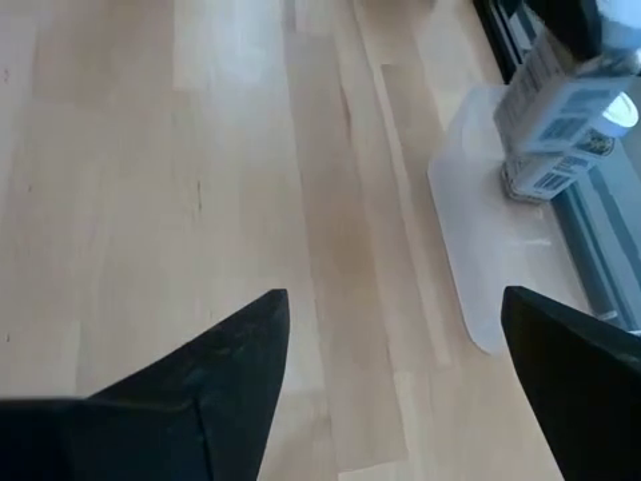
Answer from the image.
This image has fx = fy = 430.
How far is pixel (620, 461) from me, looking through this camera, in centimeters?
6.4 cm
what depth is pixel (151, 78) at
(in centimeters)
34.6 cm
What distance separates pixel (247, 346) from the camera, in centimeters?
7.8 cm
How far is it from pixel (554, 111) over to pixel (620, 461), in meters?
0.221 m
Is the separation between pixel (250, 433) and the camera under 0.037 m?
No
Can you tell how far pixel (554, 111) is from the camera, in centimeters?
23.7 cm
